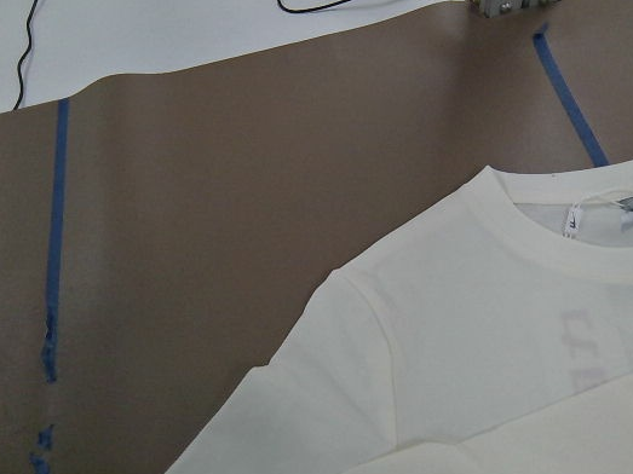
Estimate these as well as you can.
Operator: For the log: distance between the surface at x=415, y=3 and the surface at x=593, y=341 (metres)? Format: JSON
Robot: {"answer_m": 0.461}
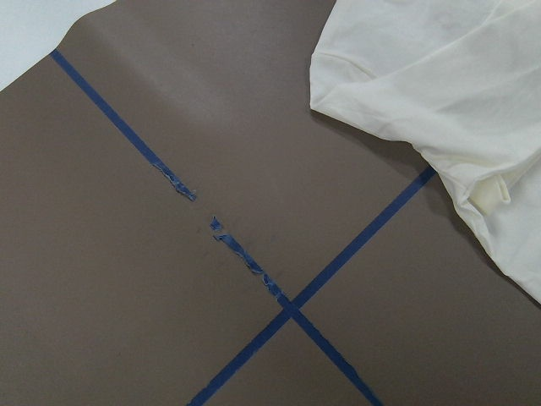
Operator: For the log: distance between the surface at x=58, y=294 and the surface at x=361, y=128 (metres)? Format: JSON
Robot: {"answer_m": 0.339}
